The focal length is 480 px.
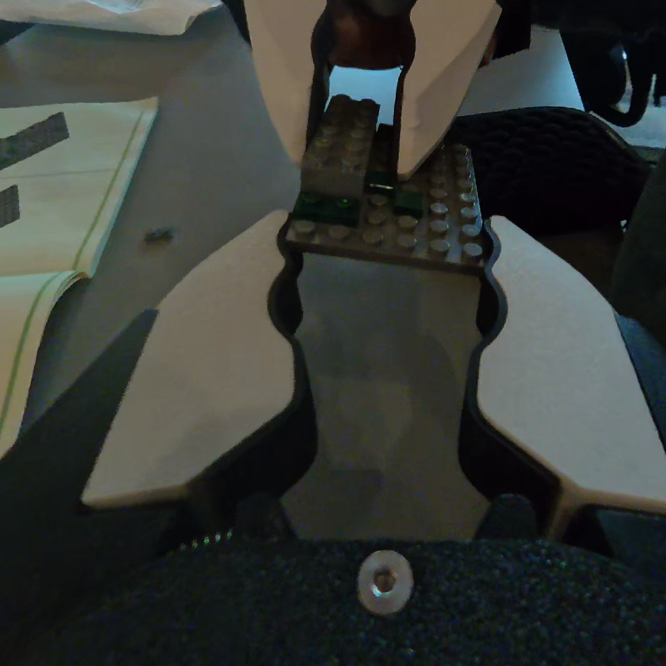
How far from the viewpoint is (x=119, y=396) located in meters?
0.081

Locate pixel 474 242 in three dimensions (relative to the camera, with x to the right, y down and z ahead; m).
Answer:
(0.036, -0.024, 0.115)

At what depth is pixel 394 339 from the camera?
256mm

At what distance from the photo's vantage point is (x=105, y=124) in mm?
383

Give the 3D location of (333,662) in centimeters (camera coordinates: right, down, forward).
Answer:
(0.1, 2.9, 5.0)

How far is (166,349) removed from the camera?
0.287ft

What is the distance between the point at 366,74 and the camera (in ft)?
1.383

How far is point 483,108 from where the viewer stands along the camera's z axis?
37.8 centimetres

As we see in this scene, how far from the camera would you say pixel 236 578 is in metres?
0.056

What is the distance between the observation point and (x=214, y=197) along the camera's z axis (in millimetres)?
329

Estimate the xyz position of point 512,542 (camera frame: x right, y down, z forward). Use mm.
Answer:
(20, 22, 56)

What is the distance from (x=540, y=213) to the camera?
0.916ft
